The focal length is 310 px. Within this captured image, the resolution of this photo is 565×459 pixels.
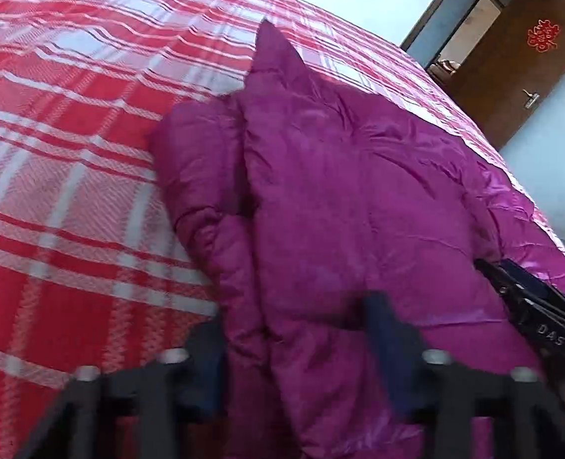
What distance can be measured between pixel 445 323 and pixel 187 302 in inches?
4.71

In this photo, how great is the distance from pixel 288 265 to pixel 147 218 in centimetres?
6.8

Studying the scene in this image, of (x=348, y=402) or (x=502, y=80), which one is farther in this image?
(x=502, y=80)

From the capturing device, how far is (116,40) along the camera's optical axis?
21.3 centimetres

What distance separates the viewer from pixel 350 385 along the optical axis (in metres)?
0.100

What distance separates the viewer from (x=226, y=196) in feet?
0.450

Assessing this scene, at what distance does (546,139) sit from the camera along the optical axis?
5.114 ft

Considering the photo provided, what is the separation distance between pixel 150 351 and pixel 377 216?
0.123m

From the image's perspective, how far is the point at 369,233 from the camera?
14.3cm

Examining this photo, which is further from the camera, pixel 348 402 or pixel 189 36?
pixel 189 36

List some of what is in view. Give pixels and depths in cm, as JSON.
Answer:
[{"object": "jacket", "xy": [350, 184], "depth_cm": 15.4}]

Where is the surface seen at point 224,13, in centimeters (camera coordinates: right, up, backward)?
(-9.9, 34.1, -39.0)

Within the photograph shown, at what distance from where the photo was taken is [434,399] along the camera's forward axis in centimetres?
6.4

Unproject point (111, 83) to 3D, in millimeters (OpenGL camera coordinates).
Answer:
(-126, 103, -177)

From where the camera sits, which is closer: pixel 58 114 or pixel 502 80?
pixel 58 114

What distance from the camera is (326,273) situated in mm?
121

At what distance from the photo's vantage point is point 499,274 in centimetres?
17.1

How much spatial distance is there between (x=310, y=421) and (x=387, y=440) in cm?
3.4
